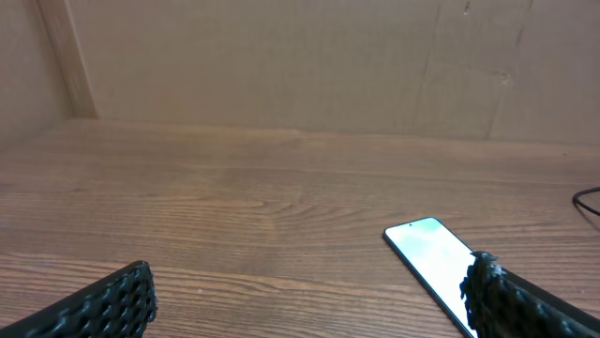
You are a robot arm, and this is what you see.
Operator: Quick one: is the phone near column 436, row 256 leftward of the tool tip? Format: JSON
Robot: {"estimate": false}
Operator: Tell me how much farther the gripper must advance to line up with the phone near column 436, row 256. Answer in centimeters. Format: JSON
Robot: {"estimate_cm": 17.5}
